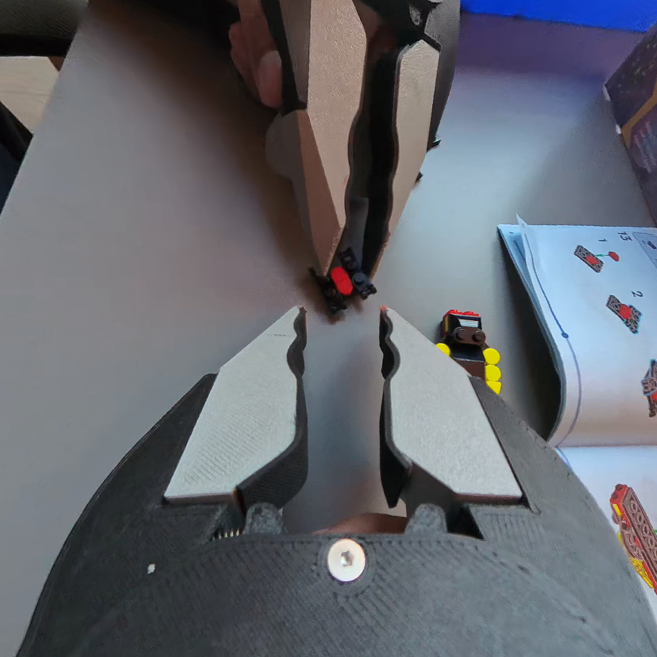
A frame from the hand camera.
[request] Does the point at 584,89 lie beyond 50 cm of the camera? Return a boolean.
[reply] false
